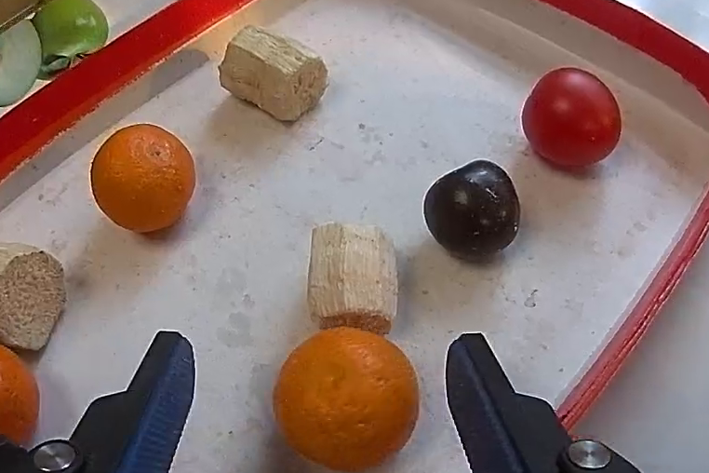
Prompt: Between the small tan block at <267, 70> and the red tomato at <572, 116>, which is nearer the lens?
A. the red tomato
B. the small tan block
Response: A.

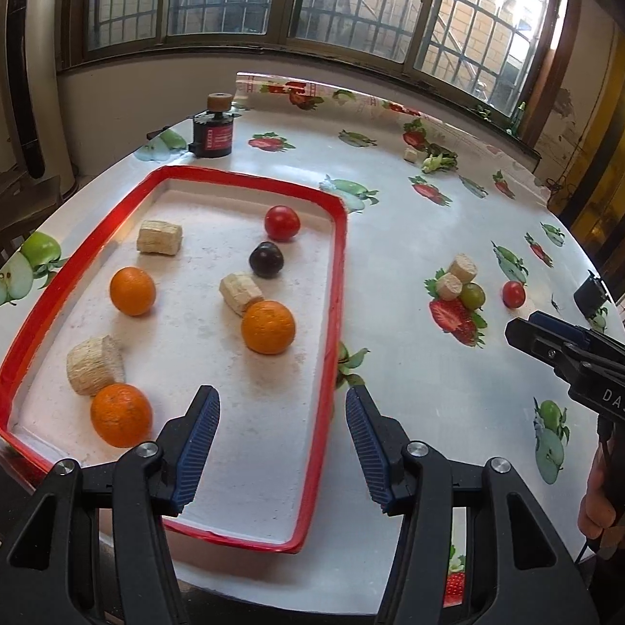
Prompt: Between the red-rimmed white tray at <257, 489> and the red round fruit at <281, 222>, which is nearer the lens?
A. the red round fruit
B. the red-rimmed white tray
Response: B.

